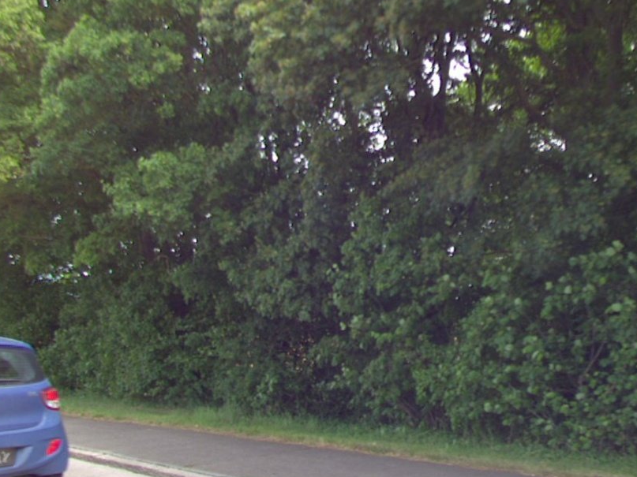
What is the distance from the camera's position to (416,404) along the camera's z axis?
11605mm

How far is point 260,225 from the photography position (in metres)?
11.8

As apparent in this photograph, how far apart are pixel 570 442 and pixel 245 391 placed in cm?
592

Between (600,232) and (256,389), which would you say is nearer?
(600,232)

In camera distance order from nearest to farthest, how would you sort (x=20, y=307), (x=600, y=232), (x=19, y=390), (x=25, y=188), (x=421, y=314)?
1. (x=19, y=390)
2. (x=600, y=232)
3. (x=421, y=314)
4. (x=25, y=188)
5. (x=20, y=307)

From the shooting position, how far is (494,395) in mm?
9625

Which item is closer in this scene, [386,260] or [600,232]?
[600,232]

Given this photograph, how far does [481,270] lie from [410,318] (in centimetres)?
149

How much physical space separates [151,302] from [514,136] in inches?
344

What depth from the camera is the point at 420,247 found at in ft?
34.5

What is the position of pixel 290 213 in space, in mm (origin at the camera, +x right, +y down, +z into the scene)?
(-452, -404, 13499)

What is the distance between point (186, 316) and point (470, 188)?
366 inches

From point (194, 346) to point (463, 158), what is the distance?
829 centimetres

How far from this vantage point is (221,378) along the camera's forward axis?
1440 centimetres

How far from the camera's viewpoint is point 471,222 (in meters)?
10.3

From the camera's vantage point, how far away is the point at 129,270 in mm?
15857

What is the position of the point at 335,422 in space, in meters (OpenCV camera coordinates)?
(0.31, 3.14, 13.59)

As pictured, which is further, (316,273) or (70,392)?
(316,273)

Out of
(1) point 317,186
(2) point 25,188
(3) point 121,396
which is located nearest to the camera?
(3) point 121,396

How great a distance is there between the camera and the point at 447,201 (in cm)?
860

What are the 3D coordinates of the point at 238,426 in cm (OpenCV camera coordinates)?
(-117, 272, 1160)

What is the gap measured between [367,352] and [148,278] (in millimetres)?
4795

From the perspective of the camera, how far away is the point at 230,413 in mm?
13521
